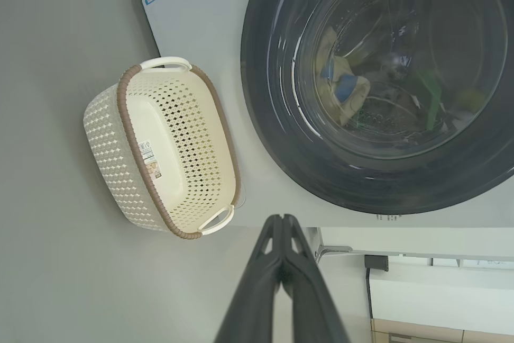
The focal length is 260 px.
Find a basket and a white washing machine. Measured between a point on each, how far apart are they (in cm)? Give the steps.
Basket: pixel (155, 123), depth ≈ 53.4 cm
White washing machine: pixel (418, 111), depth ≈ 42.6 cm
Offset in the image plane ≈ 49.4 cm
Depth offset = 53.4 - 42.6 = 10.8 cm
Total distance = sqrt(offset in the image plane^2 + depth offset^2) = sqrt(49.4^2 + 10.8^2) = 50.6 cm
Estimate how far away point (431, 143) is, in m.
0.419
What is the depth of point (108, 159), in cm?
38.4
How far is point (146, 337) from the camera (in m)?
0.483
